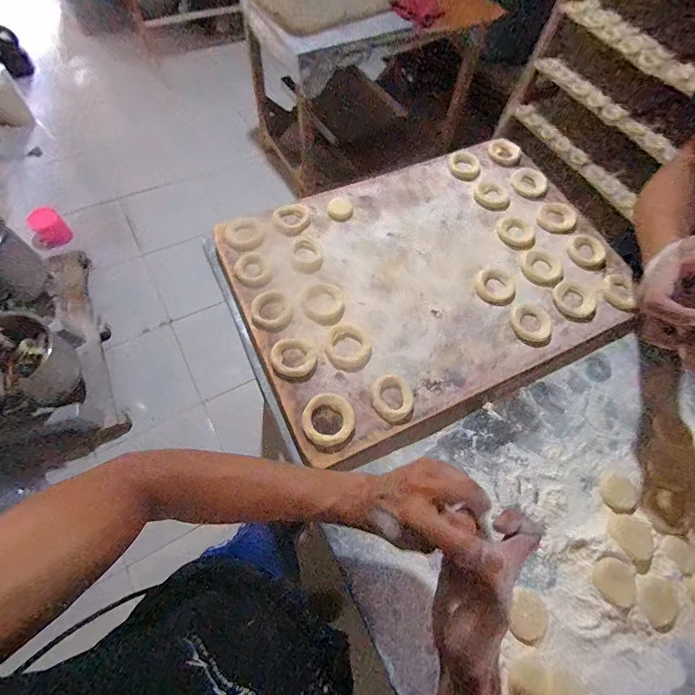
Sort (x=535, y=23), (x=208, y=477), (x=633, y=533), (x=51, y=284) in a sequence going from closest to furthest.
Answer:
(x=208, y=477) < (x=633, y=533) < (x=51, y=284) < (x=535, y=23)

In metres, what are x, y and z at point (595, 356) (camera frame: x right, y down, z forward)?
(0.391, 0.014, 0.573)

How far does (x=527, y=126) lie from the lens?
1658 mm

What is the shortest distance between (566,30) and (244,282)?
1649 mm

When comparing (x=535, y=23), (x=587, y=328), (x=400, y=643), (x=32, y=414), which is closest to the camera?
(x=400, y=643)

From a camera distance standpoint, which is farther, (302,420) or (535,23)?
(535,23)

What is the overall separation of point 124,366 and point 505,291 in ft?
4.739

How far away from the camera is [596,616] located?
41.1 cm

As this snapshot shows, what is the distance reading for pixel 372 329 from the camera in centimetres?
54.3

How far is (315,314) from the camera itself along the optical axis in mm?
537

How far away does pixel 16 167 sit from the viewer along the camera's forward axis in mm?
1846

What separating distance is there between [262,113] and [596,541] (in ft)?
7.221

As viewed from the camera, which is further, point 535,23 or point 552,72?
point 535,23

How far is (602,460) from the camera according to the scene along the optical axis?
1.646 ft

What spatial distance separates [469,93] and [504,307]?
1.749m

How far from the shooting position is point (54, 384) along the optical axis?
121.7cm

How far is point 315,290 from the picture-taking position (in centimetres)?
55.4

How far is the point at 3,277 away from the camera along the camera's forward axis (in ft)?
3.962

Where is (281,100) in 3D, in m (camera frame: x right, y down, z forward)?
(-0.337, -1.263, 1.858)

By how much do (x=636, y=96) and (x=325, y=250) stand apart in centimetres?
145.6

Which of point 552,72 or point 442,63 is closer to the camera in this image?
point 552,72

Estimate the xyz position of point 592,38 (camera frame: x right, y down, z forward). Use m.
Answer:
(0.872, -1.098, 1.295)

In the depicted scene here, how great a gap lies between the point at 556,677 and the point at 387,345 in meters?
0.422
